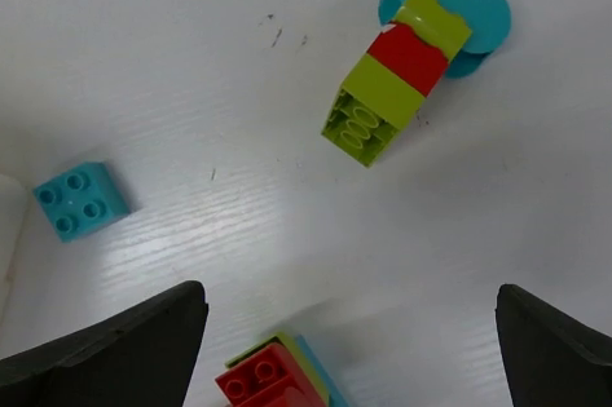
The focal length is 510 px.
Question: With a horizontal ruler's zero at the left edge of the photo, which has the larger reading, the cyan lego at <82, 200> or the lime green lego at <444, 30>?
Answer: the lime green lego

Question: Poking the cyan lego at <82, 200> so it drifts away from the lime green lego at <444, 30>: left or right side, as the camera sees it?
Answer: right

